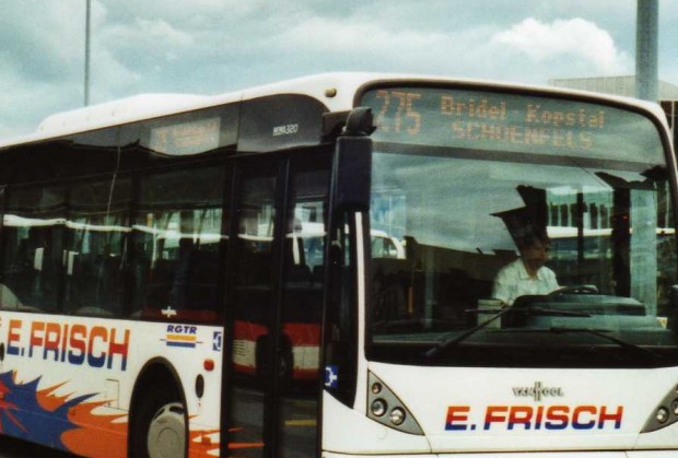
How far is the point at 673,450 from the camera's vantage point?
852 cm

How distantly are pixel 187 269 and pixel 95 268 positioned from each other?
1523 millimetres

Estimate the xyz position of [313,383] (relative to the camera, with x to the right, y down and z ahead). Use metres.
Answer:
(-0.15, 0.87, 7.88)

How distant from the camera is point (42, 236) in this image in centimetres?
1166

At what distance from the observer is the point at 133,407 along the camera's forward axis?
9947 mm

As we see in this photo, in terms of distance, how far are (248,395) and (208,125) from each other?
198 cm

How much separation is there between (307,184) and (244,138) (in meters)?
0.90

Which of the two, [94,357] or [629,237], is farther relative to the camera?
[94,357]

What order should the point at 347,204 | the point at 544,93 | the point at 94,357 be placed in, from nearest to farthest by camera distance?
the point at 347,204
the point at 544,93
the point at 94,357

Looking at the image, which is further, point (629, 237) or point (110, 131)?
point (110, 131)

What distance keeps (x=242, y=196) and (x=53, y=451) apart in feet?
18.2

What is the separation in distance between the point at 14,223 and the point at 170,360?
3360 mm

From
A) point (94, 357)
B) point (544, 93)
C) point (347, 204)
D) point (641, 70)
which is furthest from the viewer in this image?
point (641, 70)

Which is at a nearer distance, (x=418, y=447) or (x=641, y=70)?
(x=418, y=447)

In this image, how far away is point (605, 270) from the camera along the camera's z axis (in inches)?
330

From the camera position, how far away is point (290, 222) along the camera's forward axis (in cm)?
834

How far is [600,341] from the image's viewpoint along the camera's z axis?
8.26m

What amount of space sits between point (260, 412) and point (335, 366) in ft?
2.89

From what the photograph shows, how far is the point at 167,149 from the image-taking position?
9927 millimetres

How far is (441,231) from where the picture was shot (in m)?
7.88

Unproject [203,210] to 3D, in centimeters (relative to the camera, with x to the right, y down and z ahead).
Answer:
(-91, -13, 933)

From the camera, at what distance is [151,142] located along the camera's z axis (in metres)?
10.2

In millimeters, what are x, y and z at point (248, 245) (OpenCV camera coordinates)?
(-567, 103, 8728)
